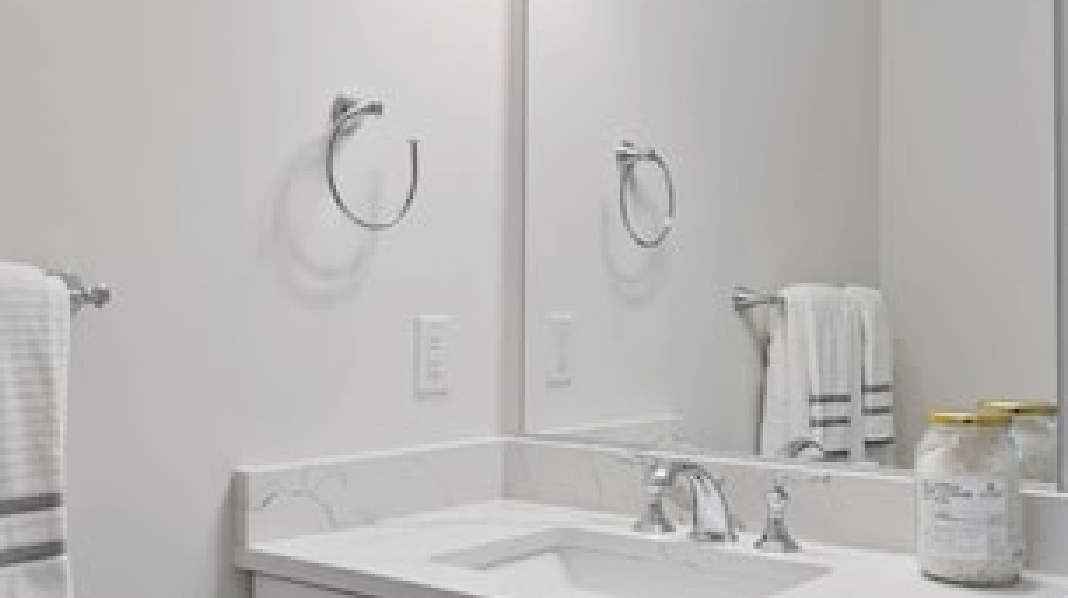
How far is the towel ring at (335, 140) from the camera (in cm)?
172.8
